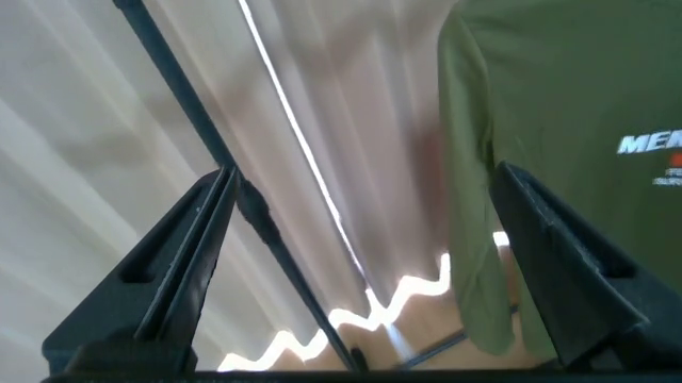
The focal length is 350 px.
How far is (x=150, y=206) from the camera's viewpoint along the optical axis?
62.8 centimetres

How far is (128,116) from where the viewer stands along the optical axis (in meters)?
0.525

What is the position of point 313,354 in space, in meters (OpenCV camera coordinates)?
(-0.076, 0.518, 1.083)

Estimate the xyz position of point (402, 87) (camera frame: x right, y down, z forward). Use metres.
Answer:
(0.118, -0.190, 0.639)

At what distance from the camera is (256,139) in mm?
614

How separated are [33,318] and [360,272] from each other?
2.331ft

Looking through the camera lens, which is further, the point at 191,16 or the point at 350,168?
the point at 350,168

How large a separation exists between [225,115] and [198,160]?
9.6 cm

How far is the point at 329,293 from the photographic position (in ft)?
3.044

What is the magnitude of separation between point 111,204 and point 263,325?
501 mm

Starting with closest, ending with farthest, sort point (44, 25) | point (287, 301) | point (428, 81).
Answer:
point (44, 25), point (428, 81), point (287, 301)

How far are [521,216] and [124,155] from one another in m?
0.603

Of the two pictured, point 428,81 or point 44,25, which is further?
point 428,81

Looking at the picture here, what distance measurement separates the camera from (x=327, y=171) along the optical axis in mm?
698

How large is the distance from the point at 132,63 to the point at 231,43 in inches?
5.65

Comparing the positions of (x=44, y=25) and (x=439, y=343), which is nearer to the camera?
(x=44, y=25)

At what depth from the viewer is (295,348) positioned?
3.382 feet

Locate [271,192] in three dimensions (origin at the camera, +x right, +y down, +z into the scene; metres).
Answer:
(-0.133, 0.003, 0.694)

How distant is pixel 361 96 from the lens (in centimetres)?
62.6

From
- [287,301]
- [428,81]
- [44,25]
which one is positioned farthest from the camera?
[287,301]

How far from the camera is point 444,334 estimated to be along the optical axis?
1.028 metres

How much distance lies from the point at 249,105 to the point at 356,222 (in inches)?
14.46

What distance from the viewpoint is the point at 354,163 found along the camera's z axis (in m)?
0.707
